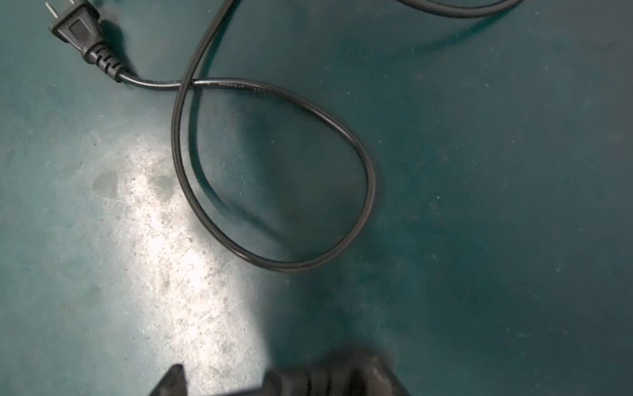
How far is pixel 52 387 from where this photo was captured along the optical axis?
186 millimetres

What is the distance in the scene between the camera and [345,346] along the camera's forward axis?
0.179 meters

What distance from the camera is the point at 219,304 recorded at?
184 mm

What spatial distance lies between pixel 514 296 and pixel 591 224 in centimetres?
4.8

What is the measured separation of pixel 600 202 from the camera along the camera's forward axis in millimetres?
178

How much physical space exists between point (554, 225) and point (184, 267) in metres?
0.195

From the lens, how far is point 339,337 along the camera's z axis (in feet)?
0.590

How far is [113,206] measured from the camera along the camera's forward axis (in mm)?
192

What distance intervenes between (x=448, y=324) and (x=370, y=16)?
0.160 m

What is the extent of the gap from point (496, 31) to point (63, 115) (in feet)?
0.868

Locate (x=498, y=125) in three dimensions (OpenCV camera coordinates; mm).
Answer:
(91, -34, 183)

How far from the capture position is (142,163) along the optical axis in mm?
192

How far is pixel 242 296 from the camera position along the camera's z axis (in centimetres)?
18.4

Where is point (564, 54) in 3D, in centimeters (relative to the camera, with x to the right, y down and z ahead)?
(12.3, -6.7, 18.4)

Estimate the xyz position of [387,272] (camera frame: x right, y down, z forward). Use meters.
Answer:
(0.036, 0.037, 0.181)

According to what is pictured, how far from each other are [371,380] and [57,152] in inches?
8.94

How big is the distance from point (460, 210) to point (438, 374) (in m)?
0.079

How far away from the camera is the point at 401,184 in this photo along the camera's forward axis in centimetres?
18.3
